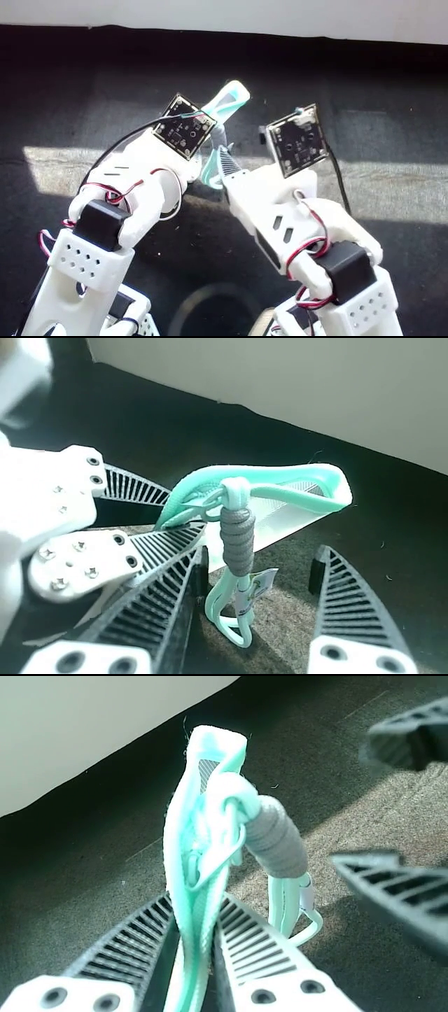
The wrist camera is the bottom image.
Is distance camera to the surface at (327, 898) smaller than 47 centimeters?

yes

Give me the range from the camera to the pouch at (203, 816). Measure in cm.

11.2 centimeters

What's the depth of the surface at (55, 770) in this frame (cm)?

36.7 centimeters

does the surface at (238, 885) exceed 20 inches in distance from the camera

no

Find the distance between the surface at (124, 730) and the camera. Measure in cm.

36.2 centimeters

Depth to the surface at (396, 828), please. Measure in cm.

27.3 centimeters

